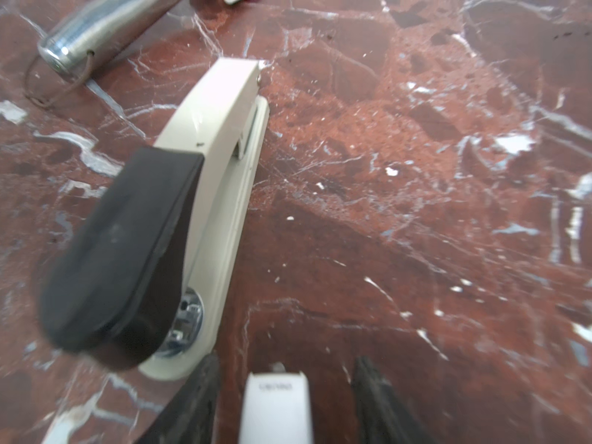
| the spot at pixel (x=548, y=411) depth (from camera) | 102 mm |
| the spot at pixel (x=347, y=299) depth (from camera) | 118 mm |
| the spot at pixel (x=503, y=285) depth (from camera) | 122 mm |
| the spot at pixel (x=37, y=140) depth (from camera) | 157 mm |
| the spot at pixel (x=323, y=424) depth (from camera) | 97 mm |
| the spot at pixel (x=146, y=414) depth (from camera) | 97 mm |
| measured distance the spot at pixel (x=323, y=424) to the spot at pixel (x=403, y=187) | 114 mm |
